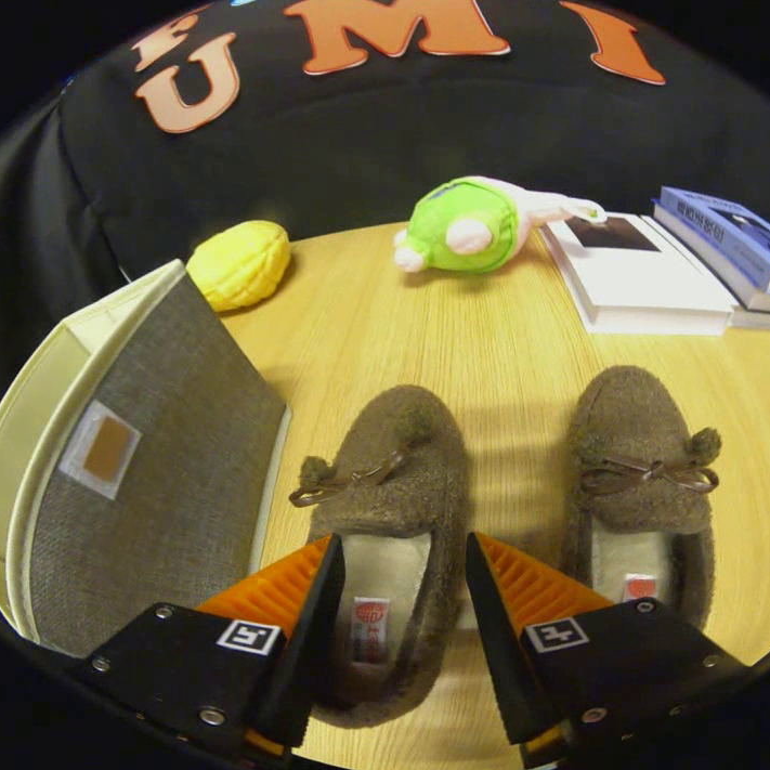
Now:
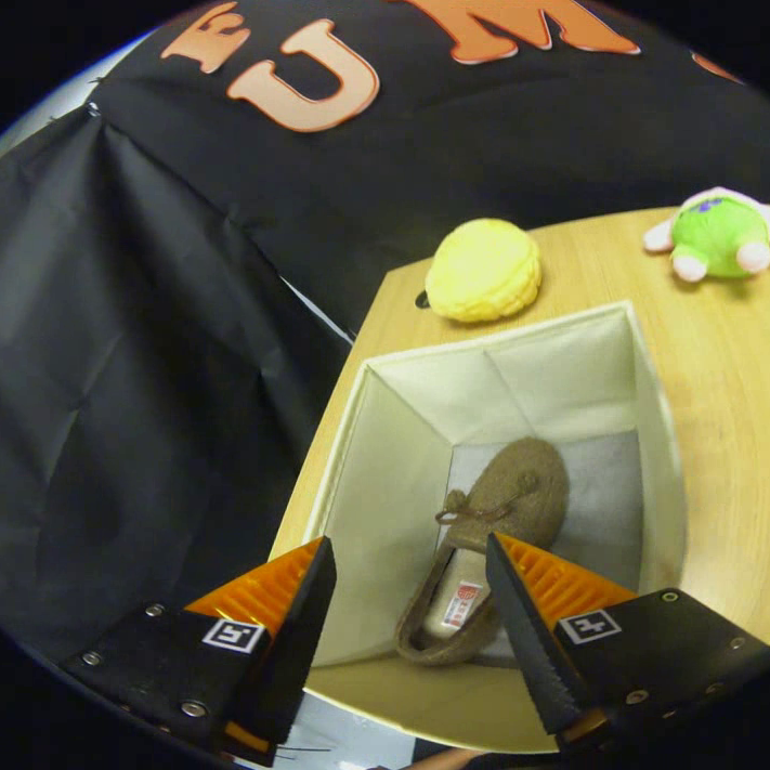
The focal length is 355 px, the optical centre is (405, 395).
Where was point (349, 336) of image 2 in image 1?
hidden
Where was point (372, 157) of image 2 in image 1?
[211, 160]
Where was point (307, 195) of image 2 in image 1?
[156, 190]
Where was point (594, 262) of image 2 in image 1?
[342, 262]
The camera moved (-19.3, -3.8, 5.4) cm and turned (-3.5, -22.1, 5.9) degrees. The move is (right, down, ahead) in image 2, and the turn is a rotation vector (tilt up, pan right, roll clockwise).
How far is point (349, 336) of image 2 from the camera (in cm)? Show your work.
In image 1: hidden, so can't triangulate
Estimated depth ~ 107.9 cm
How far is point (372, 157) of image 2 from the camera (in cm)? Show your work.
In image 1: (211, 160)
Lens distortion: too large to triangulate
Estimated depth ~ 55.4 cm
